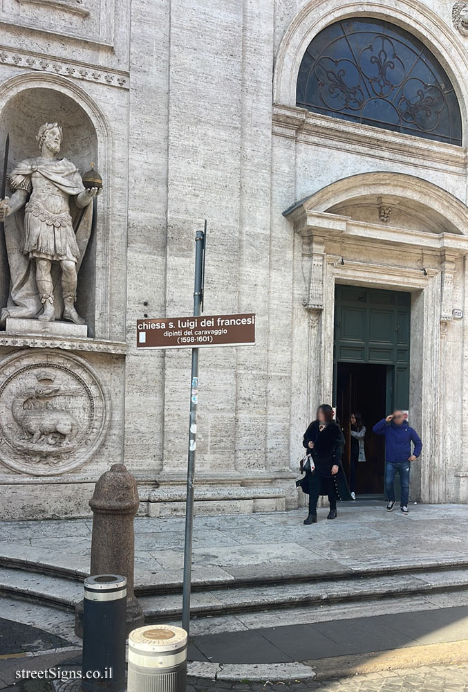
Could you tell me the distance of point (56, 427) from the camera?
8727 millimetres

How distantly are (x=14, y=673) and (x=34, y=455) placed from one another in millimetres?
4452

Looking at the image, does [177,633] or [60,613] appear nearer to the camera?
[177,633]

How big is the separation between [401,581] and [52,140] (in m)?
7.28

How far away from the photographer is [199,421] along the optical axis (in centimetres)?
956

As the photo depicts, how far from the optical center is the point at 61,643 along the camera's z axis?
5.09 m

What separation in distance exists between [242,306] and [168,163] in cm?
239

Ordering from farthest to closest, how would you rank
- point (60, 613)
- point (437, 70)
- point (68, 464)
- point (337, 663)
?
point (437, 70) > point (68, 464) > point (60, 613) > point (337, 663)

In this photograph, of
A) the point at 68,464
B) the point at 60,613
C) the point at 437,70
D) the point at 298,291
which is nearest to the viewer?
the point at 60,613

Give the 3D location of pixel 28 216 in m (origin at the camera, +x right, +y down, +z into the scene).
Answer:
(-2.80, -1.76, 8.88)

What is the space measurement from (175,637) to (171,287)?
6.63 metres

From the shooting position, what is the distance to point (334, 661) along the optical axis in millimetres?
4855

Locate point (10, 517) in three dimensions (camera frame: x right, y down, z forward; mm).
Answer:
(-2900, 2215, 8414)

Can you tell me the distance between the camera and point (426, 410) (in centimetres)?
1141

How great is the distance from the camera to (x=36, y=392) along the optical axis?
872cm

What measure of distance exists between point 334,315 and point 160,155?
3930 mm

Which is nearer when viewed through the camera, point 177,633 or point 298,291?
point 177,633

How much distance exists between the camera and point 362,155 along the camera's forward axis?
11289 mm

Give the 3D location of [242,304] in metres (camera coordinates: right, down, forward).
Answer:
(0.13, -0.64, 9.95)

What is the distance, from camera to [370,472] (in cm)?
1293

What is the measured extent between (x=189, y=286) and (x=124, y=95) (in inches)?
117

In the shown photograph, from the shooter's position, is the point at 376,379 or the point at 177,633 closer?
the point at 177,633

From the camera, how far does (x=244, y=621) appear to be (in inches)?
224
